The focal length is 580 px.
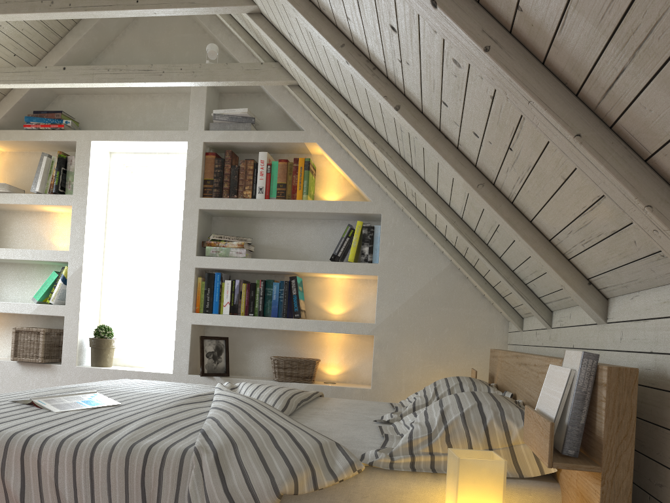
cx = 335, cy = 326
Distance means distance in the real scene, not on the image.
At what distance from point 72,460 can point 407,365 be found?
6.55 feet

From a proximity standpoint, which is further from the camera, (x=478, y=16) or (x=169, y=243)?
(x=169, y=243)

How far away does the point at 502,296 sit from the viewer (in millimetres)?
2504

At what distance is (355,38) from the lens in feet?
4.49

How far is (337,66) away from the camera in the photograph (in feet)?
5.73

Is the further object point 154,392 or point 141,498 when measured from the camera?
point 154,392

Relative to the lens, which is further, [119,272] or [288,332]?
[119,272]

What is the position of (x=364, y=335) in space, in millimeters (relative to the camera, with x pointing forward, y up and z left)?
(3292, -53, -167)

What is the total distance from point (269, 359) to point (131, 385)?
1.05 meters

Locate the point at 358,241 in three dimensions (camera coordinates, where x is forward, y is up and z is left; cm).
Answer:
(314, 46, -13)

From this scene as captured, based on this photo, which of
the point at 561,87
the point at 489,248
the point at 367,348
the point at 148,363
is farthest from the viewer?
the point at 148,363

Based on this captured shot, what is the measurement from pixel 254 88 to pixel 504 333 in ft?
6.56

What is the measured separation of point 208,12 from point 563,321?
1.66 meters

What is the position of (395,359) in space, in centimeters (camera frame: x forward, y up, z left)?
(306, -17, -32)

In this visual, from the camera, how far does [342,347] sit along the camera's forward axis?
10.9 feet

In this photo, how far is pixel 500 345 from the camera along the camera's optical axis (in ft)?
9.75

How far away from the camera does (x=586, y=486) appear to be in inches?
40.1

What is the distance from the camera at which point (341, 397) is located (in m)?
3.10

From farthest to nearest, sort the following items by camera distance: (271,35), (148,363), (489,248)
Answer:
(148,363), (271,35), (489,248)

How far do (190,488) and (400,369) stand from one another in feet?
6.42

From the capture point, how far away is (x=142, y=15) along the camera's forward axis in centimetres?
215

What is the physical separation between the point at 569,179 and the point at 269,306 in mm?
2383

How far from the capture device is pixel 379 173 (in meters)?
2.61
